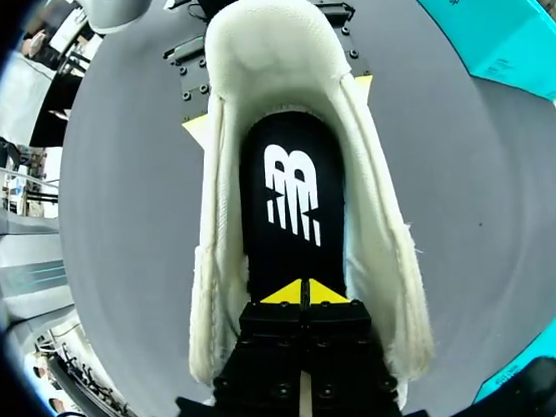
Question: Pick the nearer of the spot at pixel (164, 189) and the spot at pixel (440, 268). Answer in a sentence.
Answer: Of the spot at pixel (164, 189) and the spot at pixel (440, 268), nearest the camera position is the spot at pixel (440, 268).

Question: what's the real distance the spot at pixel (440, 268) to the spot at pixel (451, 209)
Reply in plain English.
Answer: Straight-line distance, the spot at pixel (440, 268) to the spot at pixel (451, 209): 5.1 cm.

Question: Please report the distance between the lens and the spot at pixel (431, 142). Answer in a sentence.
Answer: The spot at pixel (431, 142) has a depth from the camera of 13.6 cm.

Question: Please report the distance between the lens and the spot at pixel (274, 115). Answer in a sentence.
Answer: The range from the camera to the spot at pixel (274, 115) is 10.7 cm.

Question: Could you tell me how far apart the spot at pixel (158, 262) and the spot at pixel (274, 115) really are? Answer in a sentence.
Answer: The 3D distance between the spot at pixel (158, 262) and the spot at pixel (274, 115) comes to 16.6 cm.

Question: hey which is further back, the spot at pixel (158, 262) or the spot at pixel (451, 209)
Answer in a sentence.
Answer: Of the spot at pixel (158, 262) and the spot at pixel (451, 209), the one with the larger depth is the spot at pixel (158, 262).

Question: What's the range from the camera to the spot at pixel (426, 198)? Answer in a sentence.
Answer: From the lens, the spot at pixel (426, 198) is about 13.6 cm away.

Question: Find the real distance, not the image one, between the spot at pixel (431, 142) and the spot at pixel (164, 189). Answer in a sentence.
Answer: Taking depth into account, the spot at pixel (431, 142) and the spot at pixel (164, 189) are 23.9 cm apart.

